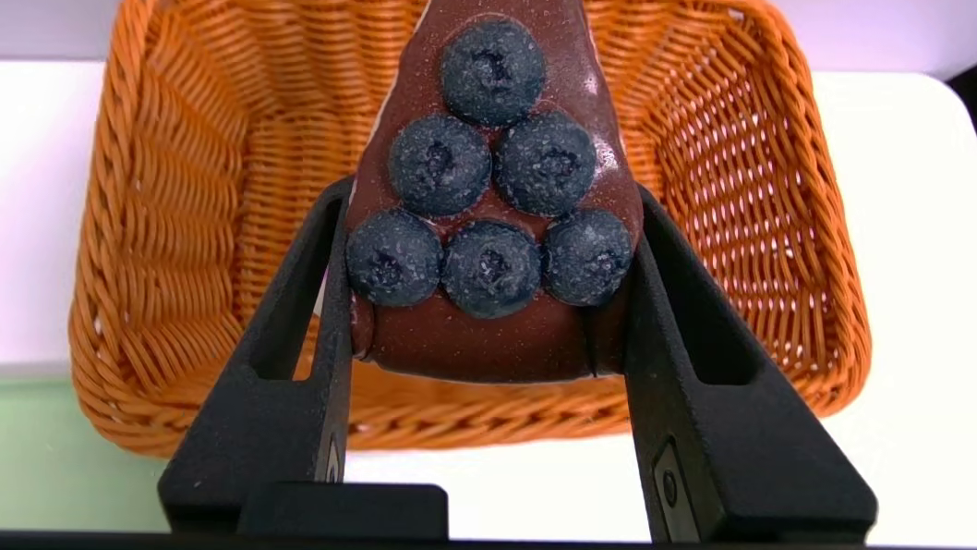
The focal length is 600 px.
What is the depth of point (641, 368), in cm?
8.8
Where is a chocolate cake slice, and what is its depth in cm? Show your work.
Pixel: (490, 161)
Opposite edges: (373, 133), (618, 133)
Apparent size = 618 - 373 = 245 px
Real size ≈ 3.7 cm
Depth = focal length · real size / apparent size = 600 · 3.7 / 245 = 9.1 cm
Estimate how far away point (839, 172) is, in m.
0.36
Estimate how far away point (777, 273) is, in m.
0.26
